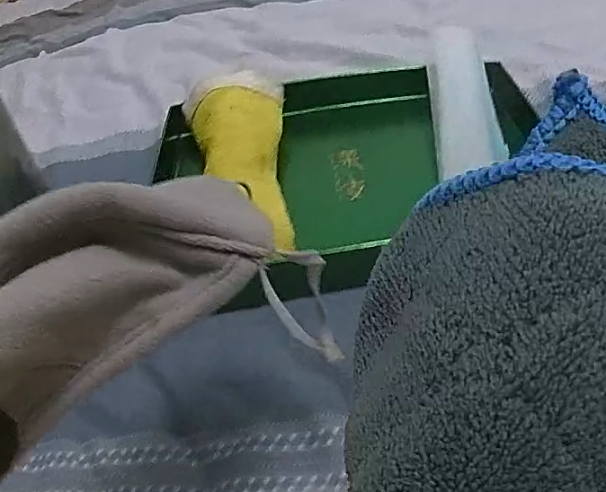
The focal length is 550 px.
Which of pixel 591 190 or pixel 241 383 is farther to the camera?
pixel 241 383

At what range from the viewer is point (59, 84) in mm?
683

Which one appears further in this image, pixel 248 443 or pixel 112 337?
pixel 248 443

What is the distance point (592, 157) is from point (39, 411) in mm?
165

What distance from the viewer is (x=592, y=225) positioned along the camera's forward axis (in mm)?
70

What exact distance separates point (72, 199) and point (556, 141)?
15.6 cm

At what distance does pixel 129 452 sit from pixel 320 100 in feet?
1.187

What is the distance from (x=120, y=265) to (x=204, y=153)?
29.4 centimetres

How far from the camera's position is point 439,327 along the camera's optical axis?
0.073 m

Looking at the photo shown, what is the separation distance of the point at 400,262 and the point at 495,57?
22.64 inches

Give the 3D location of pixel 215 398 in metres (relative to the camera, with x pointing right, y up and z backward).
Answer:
(-0.055, -0.088, -0.326)

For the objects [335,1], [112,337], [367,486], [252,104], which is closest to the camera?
[367,486]

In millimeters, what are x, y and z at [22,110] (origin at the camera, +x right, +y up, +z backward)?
(-377, 183, -652)

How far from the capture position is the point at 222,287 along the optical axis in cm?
20.4

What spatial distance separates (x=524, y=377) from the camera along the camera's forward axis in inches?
2.43

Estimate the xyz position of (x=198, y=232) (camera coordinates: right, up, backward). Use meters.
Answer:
(-0.038, 0.006, -0.198)

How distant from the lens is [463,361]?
0.067 meters

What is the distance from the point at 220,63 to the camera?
649 millimetres

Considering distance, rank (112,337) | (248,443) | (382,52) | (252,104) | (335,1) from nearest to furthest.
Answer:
(112,337) → (248,443) → (252,104) → (382,52) → (335,1)

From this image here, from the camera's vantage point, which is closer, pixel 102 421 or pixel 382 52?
pixel 102 421

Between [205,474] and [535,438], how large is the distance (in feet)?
0.887

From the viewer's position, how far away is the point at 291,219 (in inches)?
17.07

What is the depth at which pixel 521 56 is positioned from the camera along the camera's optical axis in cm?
58.7
